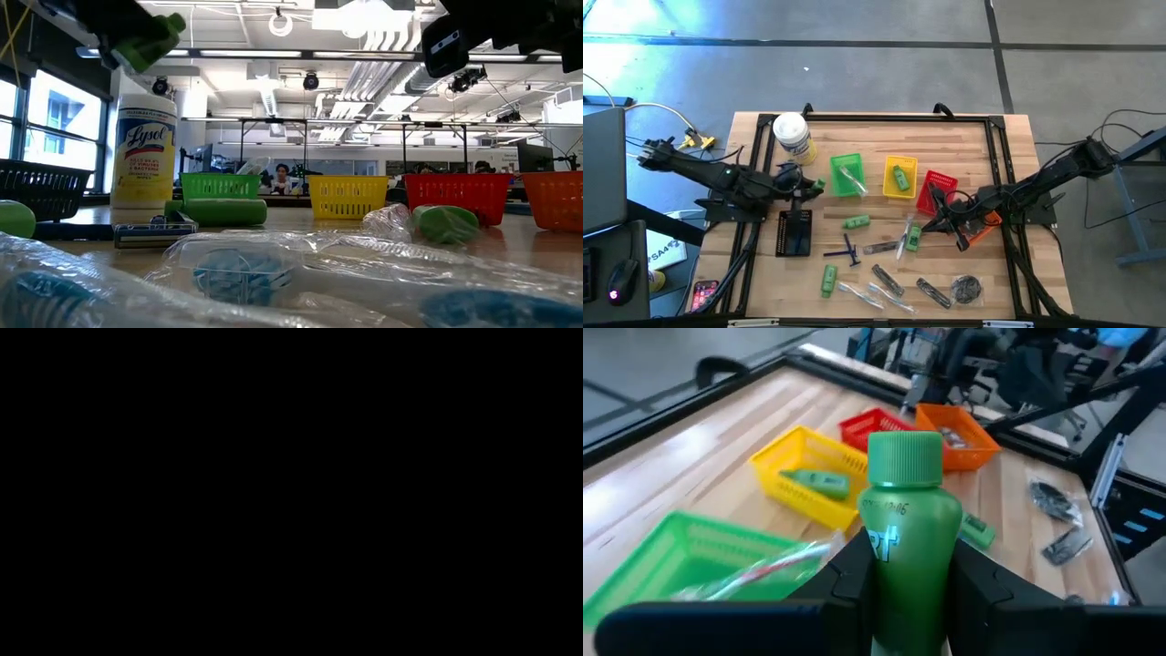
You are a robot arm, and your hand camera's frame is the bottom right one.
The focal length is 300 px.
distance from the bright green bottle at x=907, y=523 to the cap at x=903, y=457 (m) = 0.017
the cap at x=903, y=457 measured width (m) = 0.020
